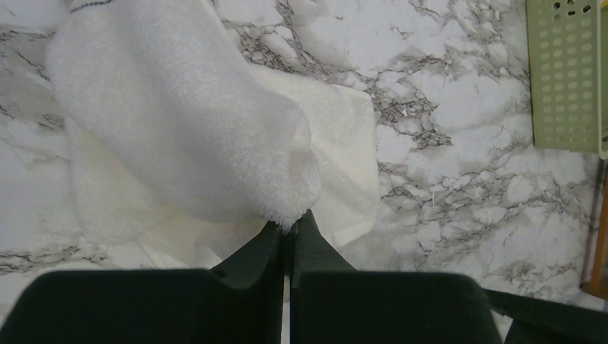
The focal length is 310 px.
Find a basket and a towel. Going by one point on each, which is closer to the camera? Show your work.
Basket: at (568, 68), depth: about 40.7 cm
Towel: at (220, 143), depth: about 14.0 cm
Comparison: 14.0 < 40.7
Closer to the camera: towel
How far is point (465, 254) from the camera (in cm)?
43.9
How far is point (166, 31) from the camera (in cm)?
14.6
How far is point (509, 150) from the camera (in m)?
0.455
